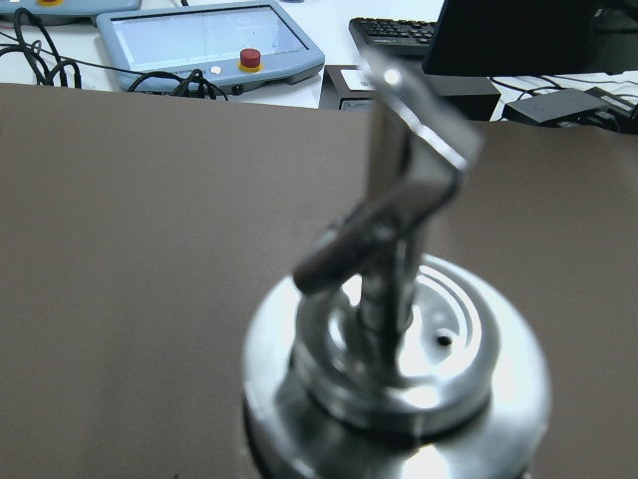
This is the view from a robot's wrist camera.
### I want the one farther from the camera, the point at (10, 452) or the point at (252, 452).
the point at (10, 452)

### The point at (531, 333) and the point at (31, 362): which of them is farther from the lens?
the point at (531, 333)

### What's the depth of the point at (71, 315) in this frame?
282 mm

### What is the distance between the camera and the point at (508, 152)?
459 mm

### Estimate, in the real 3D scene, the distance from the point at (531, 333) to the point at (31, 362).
314 mm

